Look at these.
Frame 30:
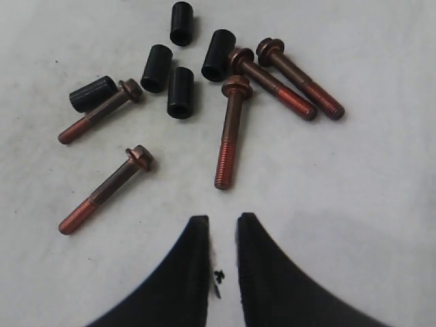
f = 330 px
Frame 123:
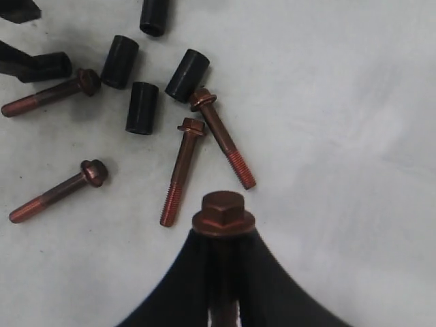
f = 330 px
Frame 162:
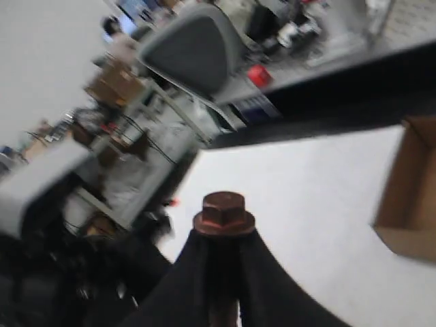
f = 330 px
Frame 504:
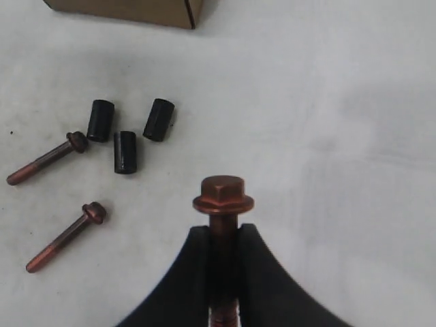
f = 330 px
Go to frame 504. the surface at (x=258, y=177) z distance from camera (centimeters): 26.6
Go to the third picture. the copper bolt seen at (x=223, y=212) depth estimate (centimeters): 9.5
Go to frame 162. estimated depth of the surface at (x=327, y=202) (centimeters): 38.8
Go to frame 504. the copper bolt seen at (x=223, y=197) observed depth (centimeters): 10.0
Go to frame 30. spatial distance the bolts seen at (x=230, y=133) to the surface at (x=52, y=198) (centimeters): 13.3
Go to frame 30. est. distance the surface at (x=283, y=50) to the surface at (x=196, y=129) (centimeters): 7.6
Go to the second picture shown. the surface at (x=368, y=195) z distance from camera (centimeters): 21.5
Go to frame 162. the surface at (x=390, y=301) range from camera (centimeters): 28.4
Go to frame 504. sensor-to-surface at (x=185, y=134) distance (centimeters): 28.1
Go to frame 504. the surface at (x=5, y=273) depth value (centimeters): 26.6
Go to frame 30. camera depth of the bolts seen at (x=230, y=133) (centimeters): 19.8
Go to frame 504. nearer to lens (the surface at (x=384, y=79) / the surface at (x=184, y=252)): surface at (x=184, y=252)
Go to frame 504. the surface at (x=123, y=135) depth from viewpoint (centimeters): 26.8
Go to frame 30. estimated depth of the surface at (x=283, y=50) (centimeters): 21.6
